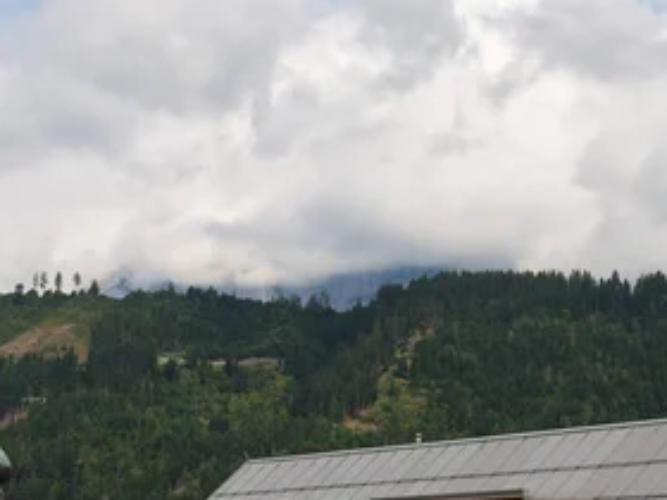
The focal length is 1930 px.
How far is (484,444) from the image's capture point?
4314 cm

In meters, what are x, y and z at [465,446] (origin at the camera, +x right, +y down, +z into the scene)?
(3.00, 4.48, 43.85)

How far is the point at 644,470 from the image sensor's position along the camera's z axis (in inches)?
1432

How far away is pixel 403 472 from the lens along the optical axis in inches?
1754

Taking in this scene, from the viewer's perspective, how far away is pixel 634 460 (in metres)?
37.0

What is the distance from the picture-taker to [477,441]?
142 ft

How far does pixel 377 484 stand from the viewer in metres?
44.9

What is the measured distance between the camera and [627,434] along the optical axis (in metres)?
38.3

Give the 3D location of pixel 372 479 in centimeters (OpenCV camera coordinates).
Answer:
(92, 540, 4533)

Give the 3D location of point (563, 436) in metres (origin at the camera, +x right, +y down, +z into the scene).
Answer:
(4.84, 3.94, 40.49)

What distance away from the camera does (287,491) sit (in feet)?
157

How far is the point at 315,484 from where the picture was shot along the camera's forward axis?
47.1m
